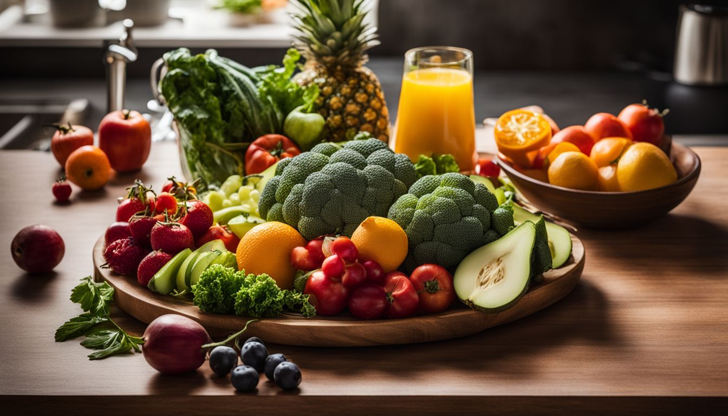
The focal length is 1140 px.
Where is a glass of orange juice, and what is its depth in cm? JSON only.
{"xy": [437, 105], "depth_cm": 129.5}
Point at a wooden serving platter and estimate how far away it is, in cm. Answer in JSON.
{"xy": [344, 325], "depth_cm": 96.9}
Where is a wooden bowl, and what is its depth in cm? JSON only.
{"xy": [610, 201], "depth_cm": 115.8}
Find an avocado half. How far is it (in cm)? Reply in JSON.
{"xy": [497, 271], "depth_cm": 100.4}
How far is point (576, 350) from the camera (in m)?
0.977
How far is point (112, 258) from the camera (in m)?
1.058
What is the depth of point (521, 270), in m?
0.994
